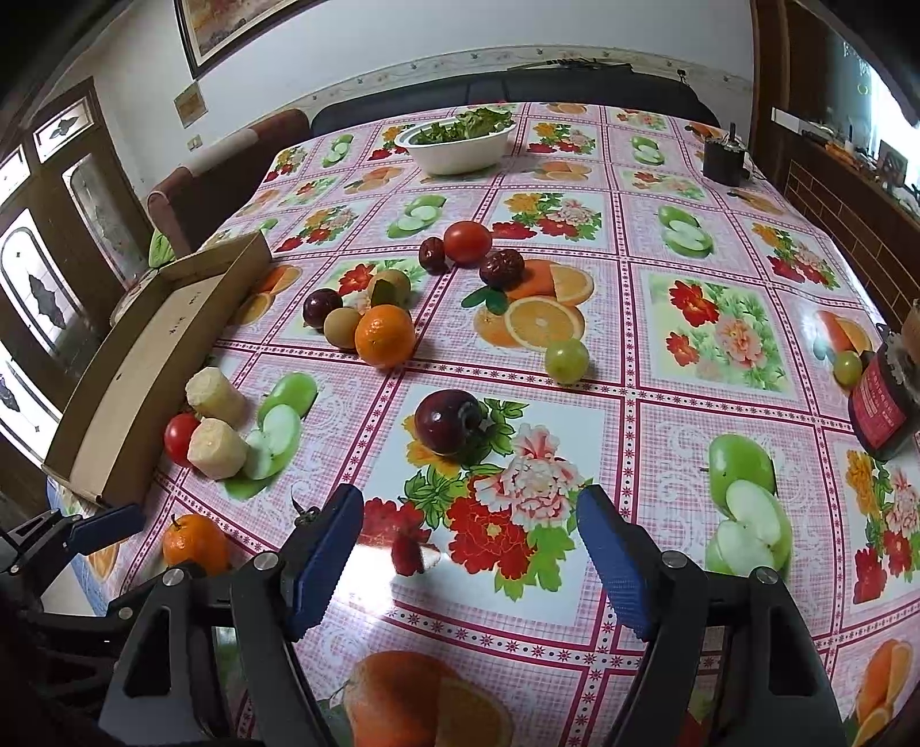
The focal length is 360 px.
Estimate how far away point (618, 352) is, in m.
0.178
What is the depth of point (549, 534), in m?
0.127
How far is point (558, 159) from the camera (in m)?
0.370
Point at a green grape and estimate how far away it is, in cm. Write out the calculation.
Location: (567, 361)
Opposite edges: (561, 340), (572, 385)
Size in pixels = sqrt((572 - 561)**2 + (385 - 340)**2) = 46 px
Actual size ~ 2.2 cm
Distance from the camera = focal length * actual size / size in pixels = 360 * 2.2 / 46 = 17.2 cm
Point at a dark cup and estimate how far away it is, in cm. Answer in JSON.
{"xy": [723, 161], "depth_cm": 28.4}
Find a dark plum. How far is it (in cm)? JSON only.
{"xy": [446, 423], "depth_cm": 14.3}
